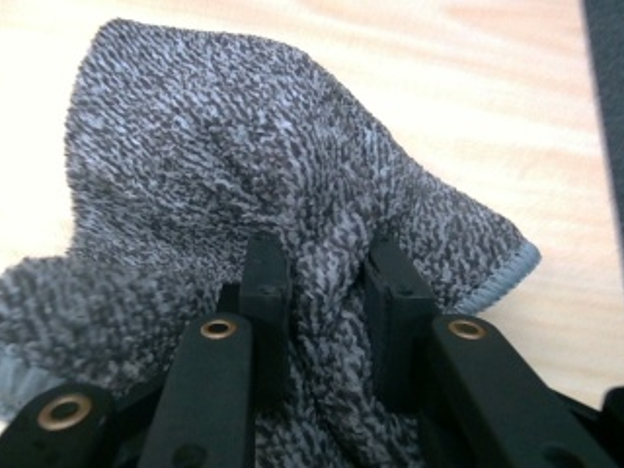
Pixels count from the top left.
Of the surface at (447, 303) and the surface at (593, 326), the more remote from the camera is the surface at (593, 326).
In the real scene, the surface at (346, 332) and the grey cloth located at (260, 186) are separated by 40 millimetres, point to point.
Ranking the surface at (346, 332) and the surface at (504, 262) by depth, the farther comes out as the surface at (504, 262).
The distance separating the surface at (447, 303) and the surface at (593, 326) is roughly 63 millimetres.
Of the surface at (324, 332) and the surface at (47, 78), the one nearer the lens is the surface at (324, 332).
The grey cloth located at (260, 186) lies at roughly 103 millimetres from the camera.
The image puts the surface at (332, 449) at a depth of 87 millimetres.
